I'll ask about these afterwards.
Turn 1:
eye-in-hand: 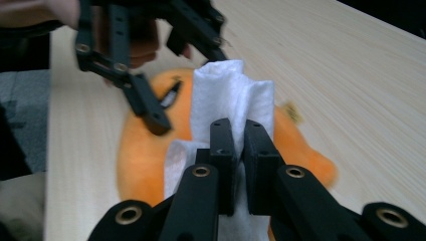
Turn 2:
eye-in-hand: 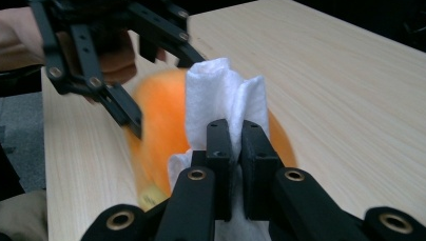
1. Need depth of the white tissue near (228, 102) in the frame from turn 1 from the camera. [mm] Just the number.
105
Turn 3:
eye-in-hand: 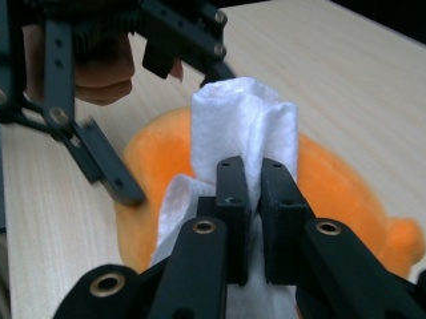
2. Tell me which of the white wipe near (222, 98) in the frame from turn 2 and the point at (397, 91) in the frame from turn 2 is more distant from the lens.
point at (397, 91) in the frame from turn 2
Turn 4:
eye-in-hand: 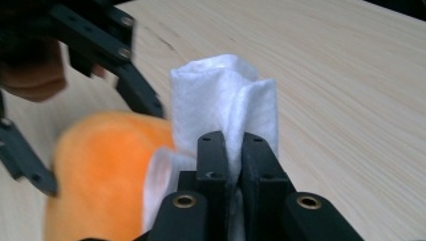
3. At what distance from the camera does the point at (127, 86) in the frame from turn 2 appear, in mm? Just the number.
350
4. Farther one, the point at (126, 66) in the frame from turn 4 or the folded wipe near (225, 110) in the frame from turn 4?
point at (126, 66) in the frame from turn 4
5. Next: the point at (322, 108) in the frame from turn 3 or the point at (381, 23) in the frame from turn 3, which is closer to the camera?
point at (322, 108) in the frame from turn 3
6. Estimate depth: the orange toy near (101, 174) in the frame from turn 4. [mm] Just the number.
103
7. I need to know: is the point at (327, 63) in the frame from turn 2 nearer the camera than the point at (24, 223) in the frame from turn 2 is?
Nope
